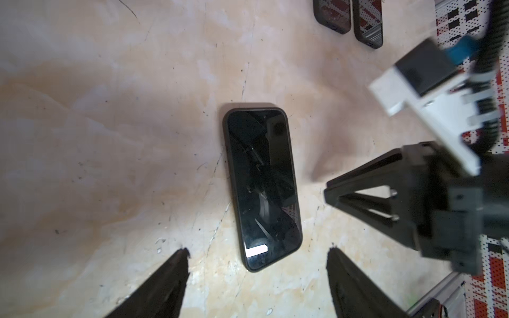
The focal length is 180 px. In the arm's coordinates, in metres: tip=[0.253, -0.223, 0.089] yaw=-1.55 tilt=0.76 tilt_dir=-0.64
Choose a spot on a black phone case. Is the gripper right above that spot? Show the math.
Black phone case: at (266, 108)
Spot straight below the gripper: (210, 225)
Error right in the image ≈ 0.053 m
Error up in the image ≈ 0.110 m
Image right, in the arm's axes = (cos(yaw), sin(yaw)) = (cos(-1.55), sin(-1.55)) = (0.021, -1.000)
Image up, in the arm's axes = (-sin(yaw), cos(yaw)) = (1.000, 0.021)
Move = error right × image right + error up × image up = 0.053 × (0.021, -1.000) + 0.110 × (1.000, 0.021) = (0.111, -0.051) m
Target = tip + move = (0.253, -0.223) + (0.111, -0.051) = (0.364, -0.274) m
Length of the move = √(0.111² + (-0.051)²) = 0.122 m
Lined up (within 0.02 m)? 0.122 ≥ 0.02, so no
